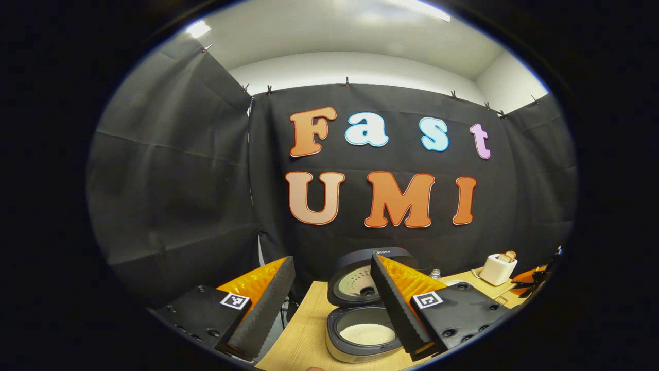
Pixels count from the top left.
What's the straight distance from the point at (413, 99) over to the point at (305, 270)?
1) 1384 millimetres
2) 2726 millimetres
1
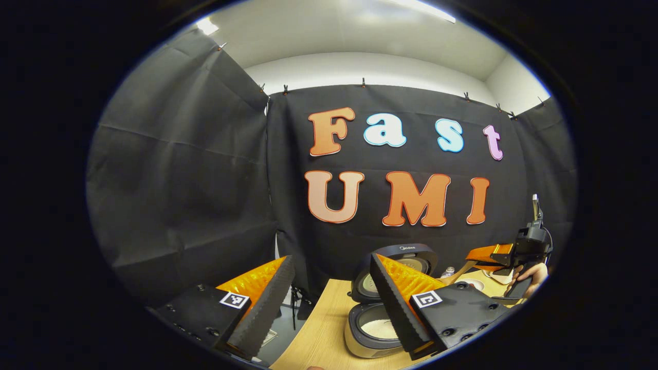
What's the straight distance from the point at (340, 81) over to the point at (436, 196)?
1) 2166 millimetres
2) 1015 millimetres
2
